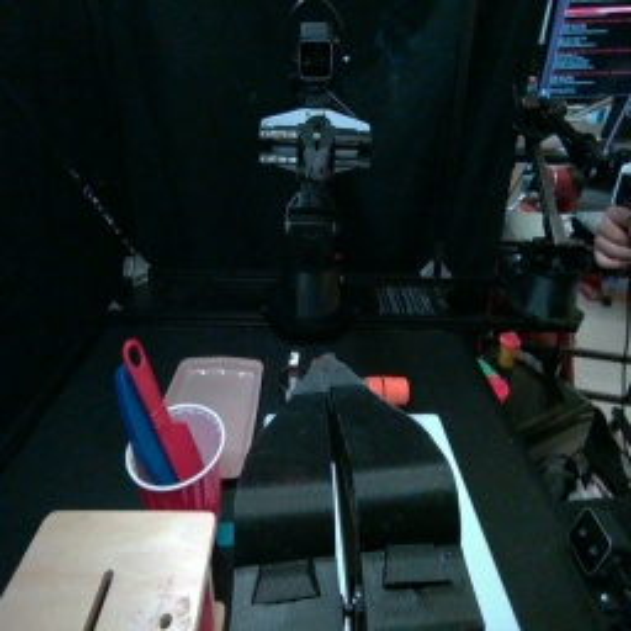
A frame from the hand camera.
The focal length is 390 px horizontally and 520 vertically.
What depth does the camera see the surface at (432, 329) at? -> Roughly 73.3cm.
At what distance from the camera does the surface at (255, 87) appear? -> Roughly 86.9cm.
Give me the range from the camera to the surface at (479, 173). -> Roughly 89.1cm.
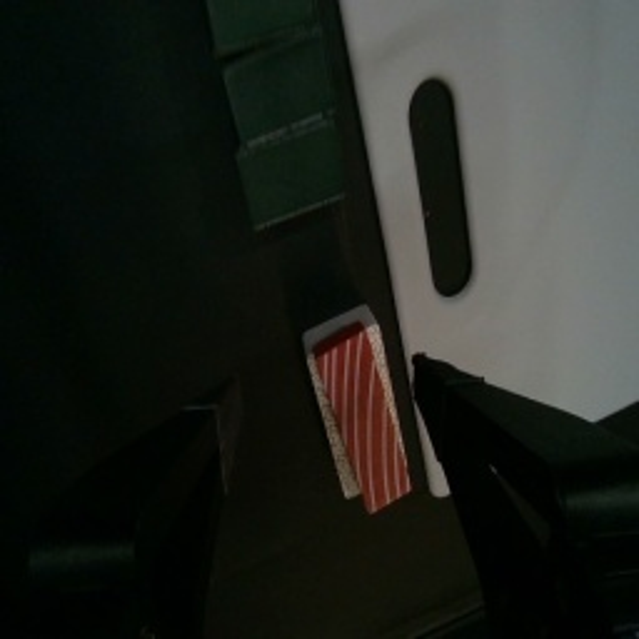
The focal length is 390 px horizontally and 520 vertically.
What depth does the camera see the surface at (308, 303) at? -> Roughly 18.2cm.
At what distance from the camera does the surface at (61, 205) appear? -> Roughly 16.1cm.
Give me the range from the camera to the surface at (413, 273). -> Roughly 18.3cm.
